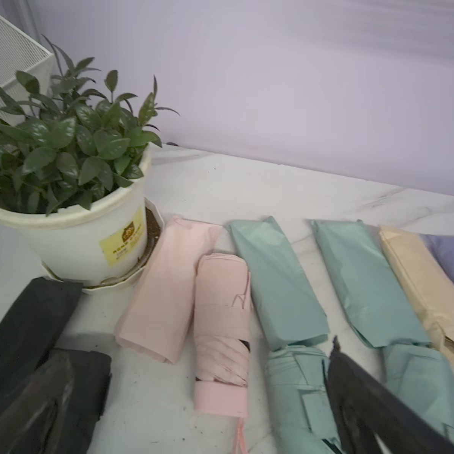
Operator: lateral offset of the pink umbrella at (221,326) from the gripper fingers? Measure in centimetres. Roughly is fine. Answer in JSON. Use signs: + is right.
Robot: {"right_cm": 2}
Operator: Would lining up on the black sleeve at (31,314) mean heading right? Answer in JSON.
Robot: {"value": false}
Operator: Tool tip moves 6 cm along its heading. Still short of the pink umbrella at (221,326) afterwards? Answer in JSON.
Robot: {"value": true}
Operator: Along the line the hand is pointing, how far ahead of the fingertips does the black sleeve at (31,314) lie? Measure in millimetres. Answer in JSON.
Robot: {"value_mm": 134}
